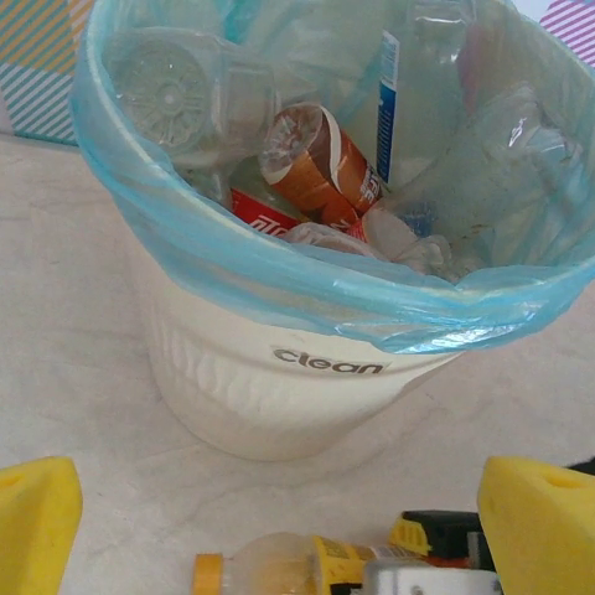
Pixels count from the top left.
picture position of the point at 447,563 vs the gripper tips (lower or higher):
lower
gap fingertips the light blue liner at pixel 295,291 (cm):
8
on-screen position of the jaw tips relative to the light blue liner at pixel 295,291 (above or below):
below
